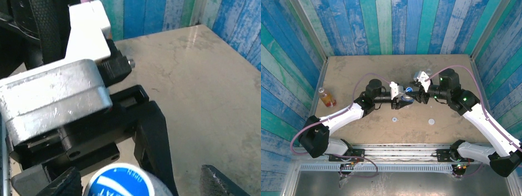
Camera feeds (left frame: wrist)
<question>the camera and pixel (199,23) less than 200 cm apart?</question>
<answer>yes</answer>
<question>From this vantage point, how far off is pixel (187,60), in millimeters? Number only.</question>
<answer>681</answer>
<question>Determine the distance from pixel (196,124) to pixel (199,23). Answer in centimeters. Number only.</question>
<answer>53.2</answer>
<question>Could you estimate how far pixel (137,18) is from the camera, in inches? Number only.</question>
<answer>31.1</answer>
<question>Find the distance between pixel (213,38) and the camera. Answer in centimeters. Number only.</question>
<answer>77.1</answer>
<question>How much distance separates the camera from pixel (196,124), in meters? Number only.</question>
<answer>0.513</answer>
